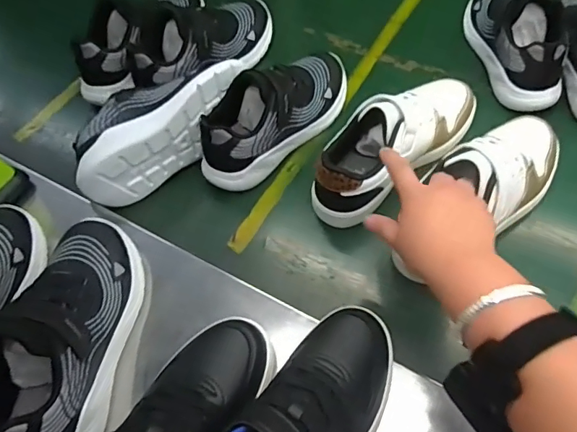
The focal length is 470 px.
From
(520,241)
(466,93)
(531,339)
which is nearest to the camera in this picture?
(531,339)

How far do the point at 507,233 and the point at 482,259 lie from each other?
0.683ft

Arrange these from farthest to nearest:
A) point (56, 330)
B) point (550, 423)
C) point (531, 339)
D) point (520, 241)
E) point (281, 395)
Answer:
point (520, 241) → point (56, 330) → point (281, 395) → point (531, 339) → point (550, 423)

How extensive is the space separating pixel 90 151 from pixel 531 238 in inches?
19.25

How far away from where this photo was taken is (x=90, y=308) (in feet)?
1.388

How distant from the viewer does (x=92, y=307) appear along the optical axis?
1.395 ft

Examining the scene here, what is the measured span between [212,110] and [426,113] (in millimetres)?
241

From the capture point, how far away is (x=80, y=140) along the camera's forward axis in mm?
552

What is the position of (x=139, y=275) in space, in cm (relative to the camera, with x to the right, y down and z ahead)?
(-14.4, 5.9, 47.9)

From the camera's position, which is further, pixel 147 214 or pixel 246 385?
pixel 147 214

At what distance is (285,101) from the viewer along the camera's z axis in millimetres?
530

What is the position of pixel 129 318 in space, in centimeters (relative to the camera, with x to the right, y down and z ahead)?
(-14.8, 9.7, 46.0)

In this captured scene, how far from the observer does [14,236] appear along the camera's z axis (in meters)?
0.486

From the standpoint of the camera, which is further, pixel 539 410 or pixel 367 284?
pixel 367 284

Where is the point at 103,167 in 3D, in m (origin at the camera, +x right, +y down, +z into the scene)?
(-0.193, -0.051, 0.523)

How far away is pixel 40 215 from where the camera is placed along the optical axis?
593 millimetres

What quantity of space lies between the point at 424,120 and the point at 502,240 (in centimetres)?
15.5

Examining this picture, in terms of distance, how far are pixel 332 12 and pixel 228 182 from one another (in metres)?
0.725

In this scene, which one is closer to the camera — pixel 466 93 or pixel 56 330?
pixel 56 330

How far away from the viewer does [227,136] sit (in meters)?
0.512

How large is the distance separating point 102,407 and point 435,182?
34.1 cm

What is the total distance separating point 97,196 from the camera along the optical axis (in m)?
0.555

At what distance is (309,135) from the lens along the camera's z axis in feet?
1.916
